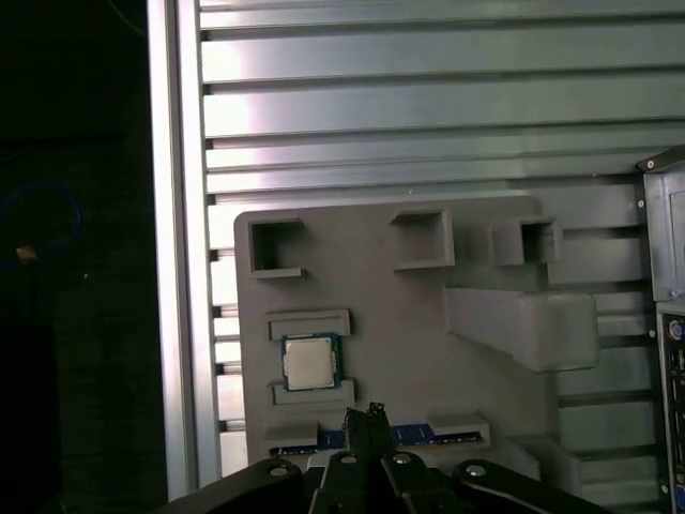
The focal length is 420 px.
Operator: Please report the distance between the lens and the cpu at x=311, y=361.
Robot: 27.8 cm
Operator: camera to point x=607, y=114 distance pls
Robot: 31.1 cm
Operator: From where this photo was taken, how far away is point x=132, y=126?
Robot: 114.4 cm
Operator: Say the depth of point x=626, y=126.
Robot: 31.1 cm
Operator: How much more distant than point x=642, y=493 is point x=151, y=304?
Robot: 82.1 cm
